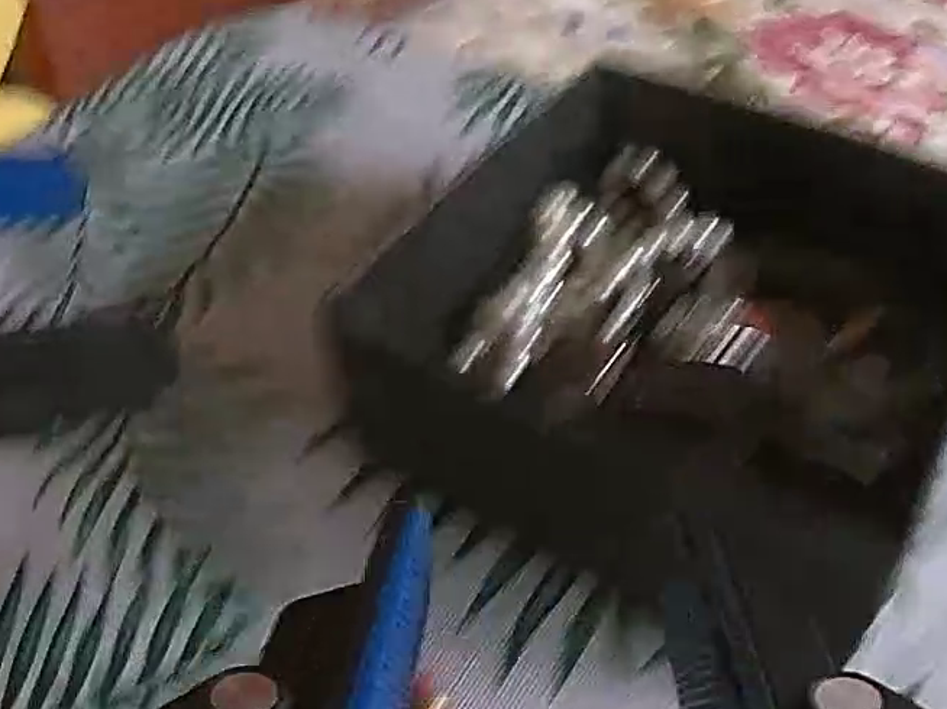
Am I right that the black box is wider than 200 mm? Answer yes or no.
No

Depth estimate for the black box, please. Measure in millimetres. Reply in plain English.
Looks like 164 mm.

